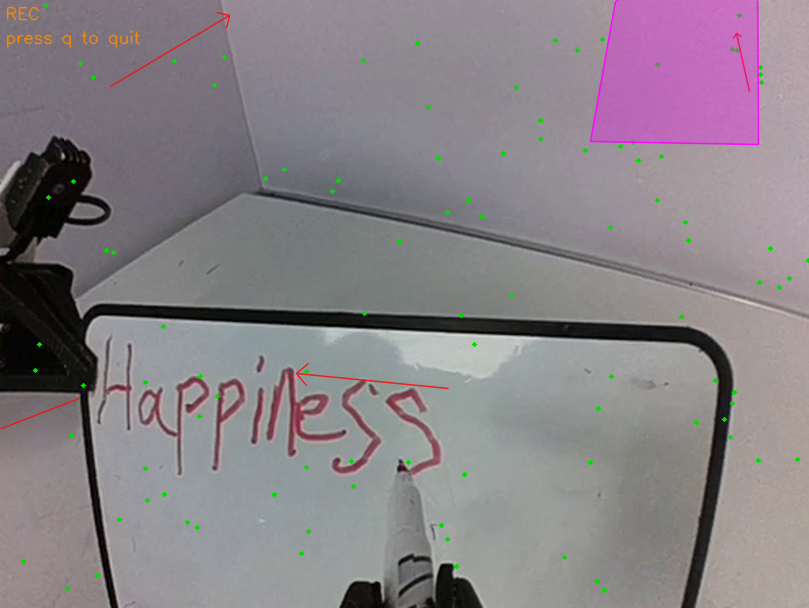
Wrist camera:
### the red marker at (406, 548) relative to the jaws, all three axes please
Left by 2 millimeters; up by 2 millimeters; forward by 12 millimeters.

